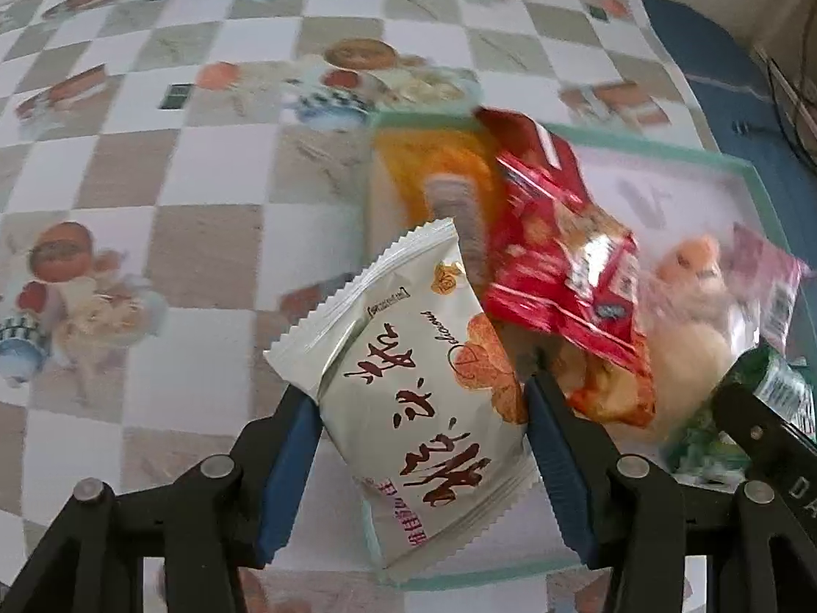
How wide is the white snack packet near column 403, row 361 from the gripper's point of view? Round it. Answer: Approximately 2in.
Report the depth value at the white snack packet near column 403, row 361. Round it. Answer: Approximately 4in.
